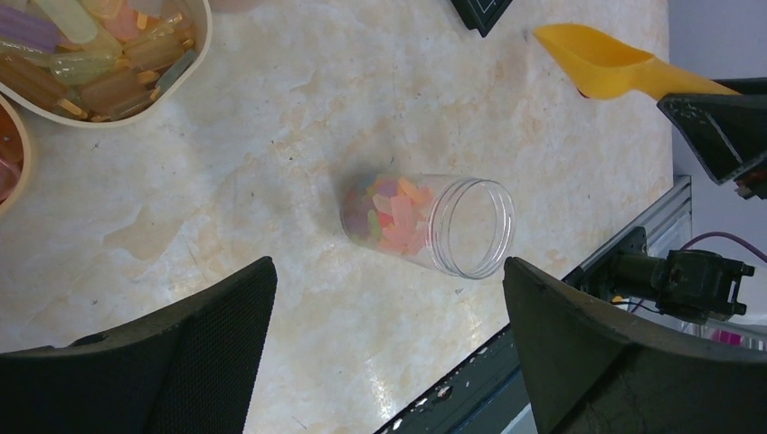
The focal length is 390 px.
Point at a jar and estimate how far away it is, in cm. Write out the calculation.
Pixel: (432, 219)
Edge pixels: (419, 264), (436, 175)
Size in pixels = sqrt((436 - 419)^2 + (264 - 175)^2) = 91 px
Physical size: about 5.8 cm
Depth = focal length * physical size / size in pixels = 390 * 5.8 / 91 = 24.9 cm
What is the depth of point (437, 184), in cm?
24.0
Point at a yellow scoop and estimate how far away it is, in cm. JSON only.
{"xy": [610, 68], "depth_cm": 33.3}
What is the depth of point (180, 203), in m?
0.245
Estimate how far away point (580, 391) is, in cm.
9.0
